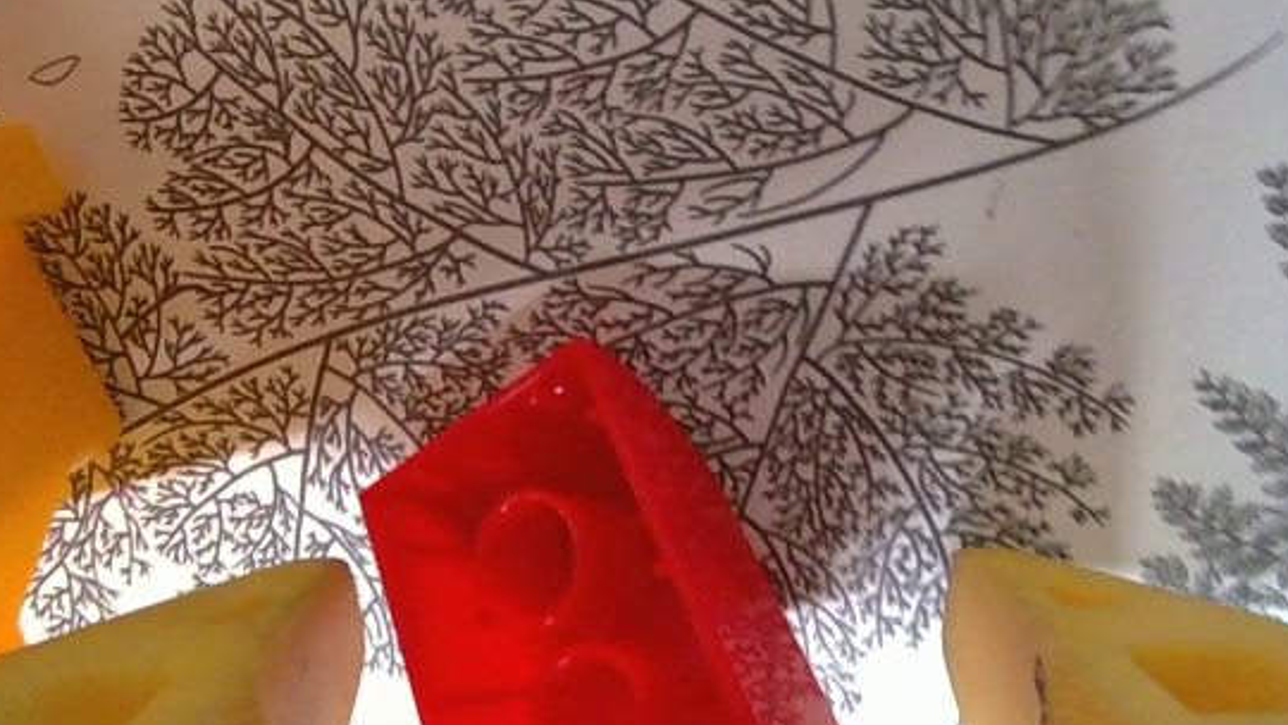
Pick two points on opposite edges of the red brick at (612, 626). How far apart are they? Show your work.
True span ≈ 3.8 cm
Edges: (420, 721), (754, 558)
Span in pixels = √((754 − 420)² + (721 − 558)²) = 372 px
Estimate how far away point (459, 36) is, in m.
0.10
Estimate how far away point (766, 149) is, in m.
0.10
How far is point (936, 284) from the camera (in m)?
0.10
